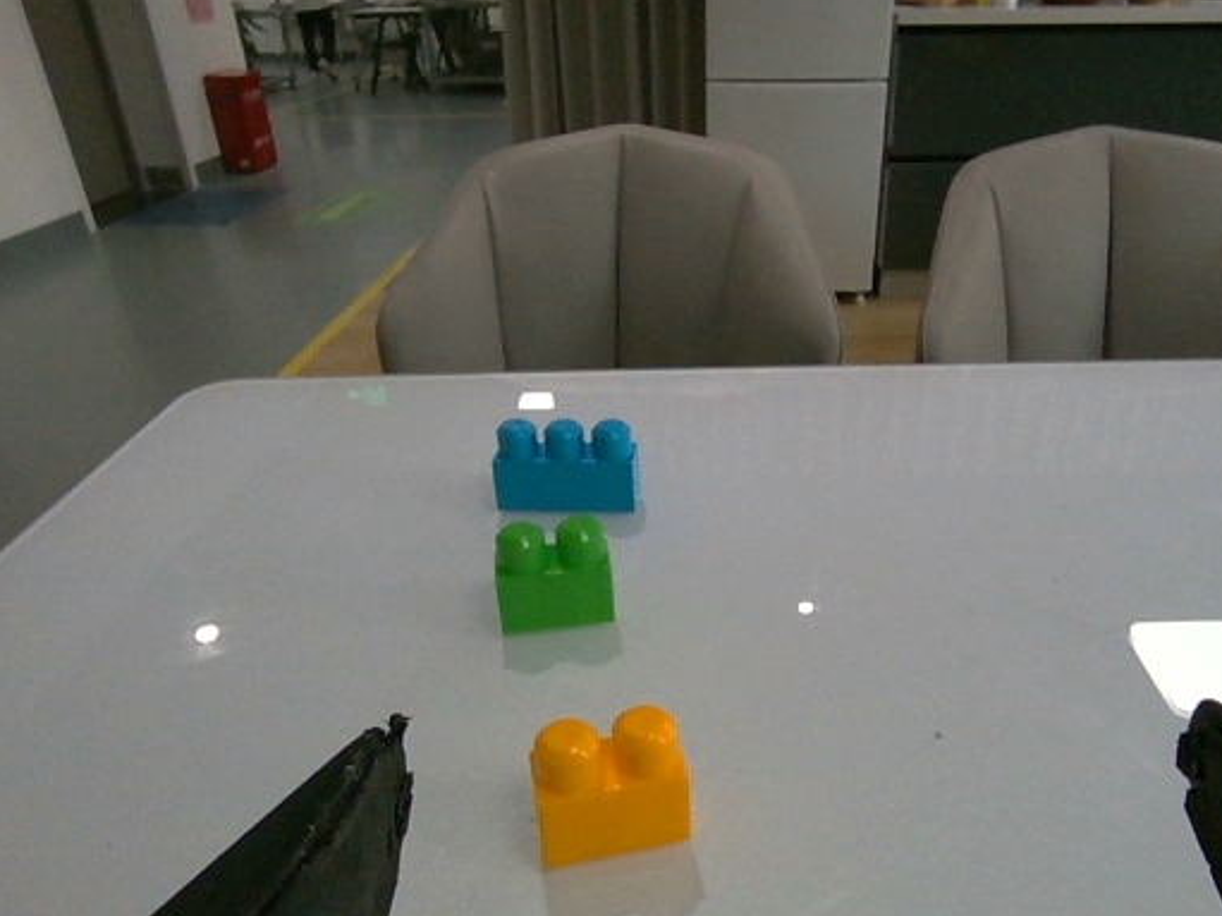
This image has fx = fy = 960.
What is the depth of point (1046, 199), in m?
1.030
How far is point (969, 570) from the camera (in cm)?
58.6
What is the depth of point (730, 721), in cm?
47.4
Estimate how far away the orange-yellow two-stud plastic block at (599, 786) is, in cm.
38.4
